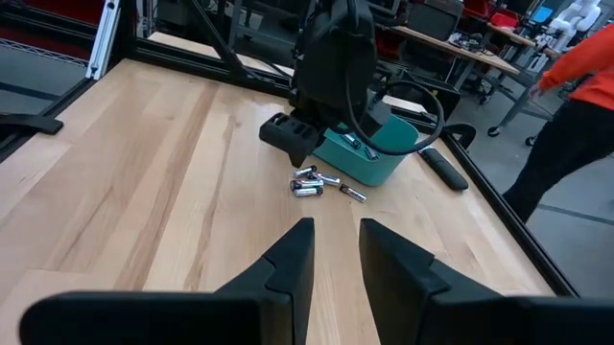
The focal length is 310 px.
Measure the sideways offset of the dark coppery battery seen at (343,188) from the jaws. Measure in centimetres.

Right by 4.3 centimetres.

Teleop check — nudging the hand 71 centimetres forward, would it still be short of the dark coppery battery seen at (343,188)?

Nope.

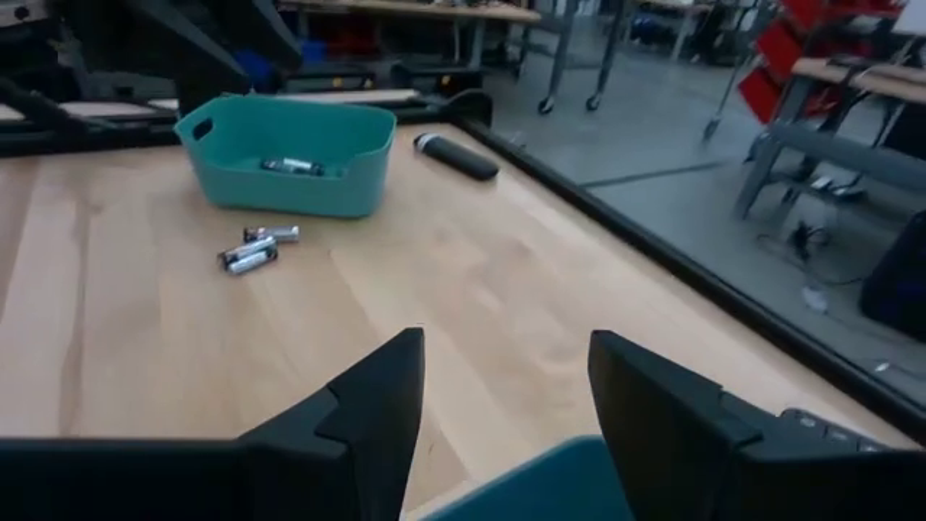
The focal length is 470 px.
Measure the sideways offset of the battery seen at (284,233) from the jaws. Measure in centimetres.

Left by 18.3 centimetres.

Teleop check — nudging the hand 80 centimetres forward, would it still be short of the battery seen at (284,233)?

Nope.

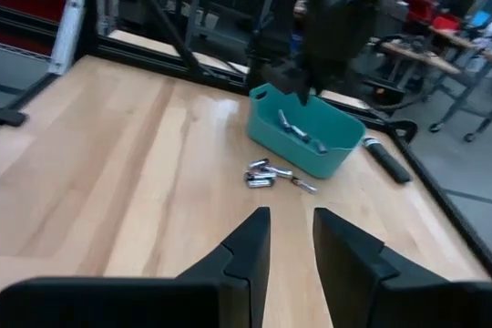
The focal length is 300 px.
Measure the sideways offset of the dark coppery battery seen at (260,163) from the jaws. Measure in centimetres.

Left by 1.9 centimetres.

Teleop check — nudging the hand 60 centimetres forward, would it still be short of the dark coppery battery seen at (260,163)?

Nope.

